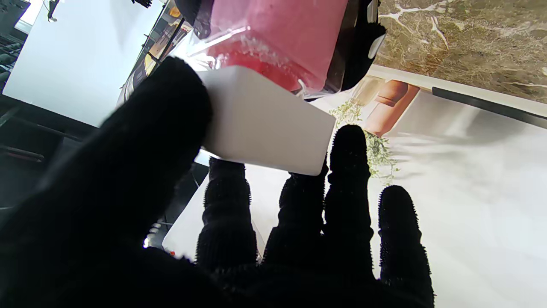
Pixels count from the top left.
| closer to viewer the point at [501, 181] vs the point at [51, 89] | the point at [501, 181] |
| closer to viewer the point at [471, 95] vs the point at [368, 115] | the point at [471, 95] |
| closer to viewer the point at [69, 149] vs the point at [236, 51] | the point at [236, 51] |
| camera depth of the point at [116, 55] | 282.0 centimeters |
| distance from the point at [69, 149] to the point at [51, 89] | 80.0 centimeters |
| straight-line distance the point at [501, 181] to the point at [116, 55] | 360.9 centimeters |
